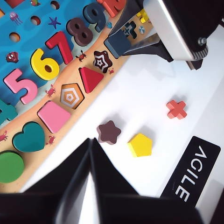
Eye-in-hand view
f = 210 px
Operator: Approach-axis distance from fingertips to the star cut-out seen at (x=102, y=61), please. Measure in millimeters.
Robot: Approx. 209mm.
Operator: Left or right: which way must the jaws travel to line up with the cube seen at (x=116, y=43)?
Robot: Right.
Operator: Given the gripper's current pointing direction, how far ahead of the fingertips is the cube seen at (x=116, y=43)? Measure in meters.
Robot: Approx. 0.224m.
